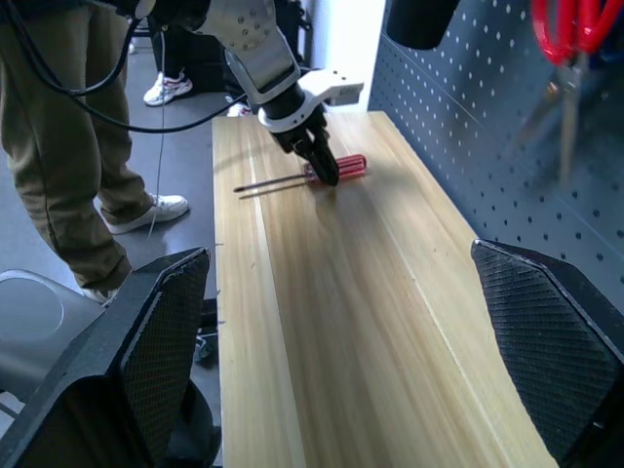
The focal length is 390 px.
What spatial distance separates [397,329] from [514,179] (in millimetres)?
195

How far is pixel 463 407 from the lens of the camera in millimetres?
296

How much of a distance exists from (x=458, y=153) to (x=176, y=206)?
42.73 inches

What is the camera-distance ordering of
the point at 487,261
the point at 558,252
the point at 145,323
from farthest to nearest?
the point at 558,252 → the point at 487,261 → the point at 145,323

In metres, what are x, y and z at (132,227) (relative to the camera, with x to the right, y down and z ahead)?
(-0.575, -0.019, 1.255)

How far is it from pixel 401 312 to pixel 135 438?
1.051 feet

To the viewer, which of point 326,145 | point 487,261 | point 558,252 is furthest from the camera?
point 326,145

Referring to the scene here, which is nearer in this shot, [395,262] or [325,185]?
[395,262]

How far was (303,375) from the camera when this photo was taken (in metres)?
0.31

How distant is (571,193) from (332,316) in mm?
230

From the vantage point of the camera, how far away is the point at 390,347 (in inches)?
13.05

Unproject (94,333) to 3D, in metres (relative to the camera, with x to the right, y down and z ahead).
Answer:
(-0.036, 0.017, 0.064)

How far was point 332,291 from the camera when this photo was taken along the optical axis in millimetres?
374

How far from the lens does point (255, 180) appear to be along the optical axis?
19.65 inches

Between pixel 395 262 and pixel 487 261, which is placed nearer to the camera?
pixel 487 261

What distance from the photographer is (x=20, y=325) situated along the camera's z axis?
0.969 feet

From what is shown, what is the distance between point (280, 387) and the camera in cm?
30.2

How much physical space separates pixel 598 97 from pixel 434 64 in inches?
9.99

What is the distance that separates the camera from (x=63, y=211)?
83.7 cm

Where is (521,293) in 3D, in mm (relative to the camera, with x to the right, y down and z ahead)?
(46, 13, 82)

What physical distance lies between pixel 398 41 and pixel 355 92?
6.7 cm

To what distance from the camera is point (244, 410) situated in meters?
0.29

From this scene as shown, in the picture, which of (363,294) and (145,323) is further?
(363,294)
